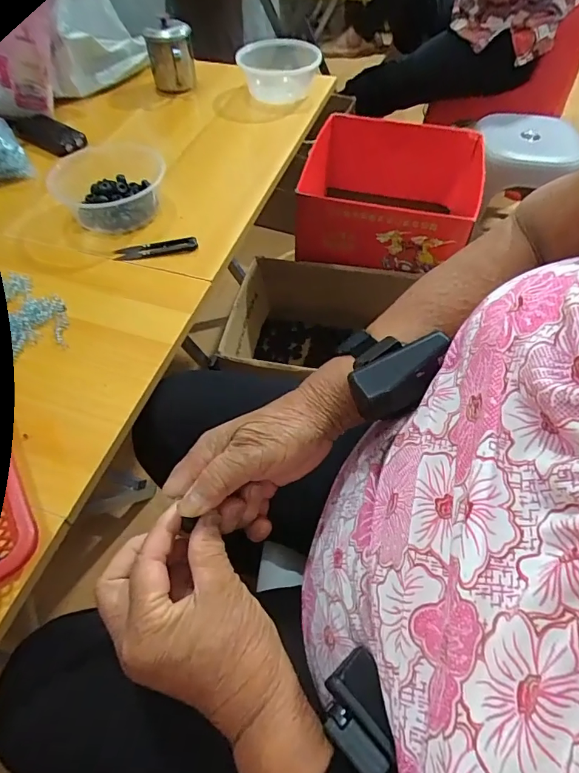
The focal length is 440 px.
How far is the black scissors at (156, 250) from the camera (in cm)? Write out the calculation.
Opposite edges: (113, 257), (198, 243)
True span across the view ≈ 10.6 cm
Span in pixels = sqrt((198 - 113)^2 + (257 - 243)^2) = 86 px
Distance = focal length * true span / span in pixels = 440 * 10.6 / 86 = 54.2 cm
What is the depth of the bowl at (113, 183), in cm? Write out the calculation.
Opposite edges: (46, 180), (162, 180)
True span across the view ≈ 15.2 cm
Span in pixels = 162 - 46 = 116 px
Distance = focal length * true span / span in pixels = 440 * 15.2 / 116 = 57.7 cm
